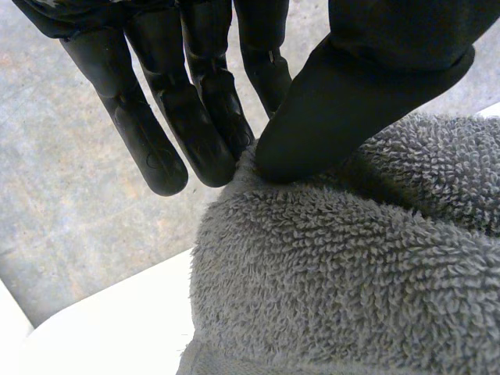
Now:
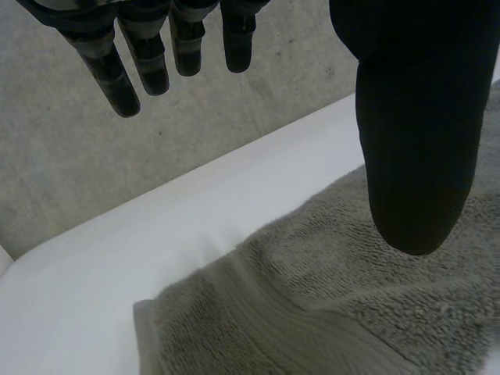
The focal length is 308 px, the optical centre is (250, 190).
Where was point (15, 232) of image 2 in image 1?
[38, 295]
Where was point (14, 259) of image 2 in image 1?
[35, 327]
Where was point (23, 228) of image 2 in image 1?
[47, 291]
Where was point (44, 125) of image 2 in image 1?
[76, 183]
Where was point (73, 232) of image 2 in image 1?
[97, 299]
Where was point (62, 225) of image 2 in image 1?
[86, 289]
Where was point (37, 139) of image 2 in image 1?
[68, 198]
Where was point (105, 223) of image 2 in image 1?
[129, 292]
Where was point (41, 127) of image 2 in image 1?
[72, 186]
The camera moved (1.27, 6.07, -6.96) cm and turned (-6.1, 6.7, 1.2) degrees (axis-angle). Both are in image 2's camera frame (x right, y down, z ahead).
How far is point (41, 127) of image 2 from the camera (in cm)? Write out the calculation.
Match in image 1: (72, 186)
Lens distortion: small
Without the rotation = (72, 186) rotated by (6.1, -6.7, -1.2) degrees = (18, 156)
Parallax in y = 156 - 127 = 29 px
Pixels from centre = 156 - 190 = -34 px
Depth = (focal length × move down - pixels from centre × move ahead) / parallax = (308 × 6.07 - (-34) × (-6.96)) / 29 = (1869.56 - 236.64) / 29 = 1632.92 / 29 = 56.3 cm
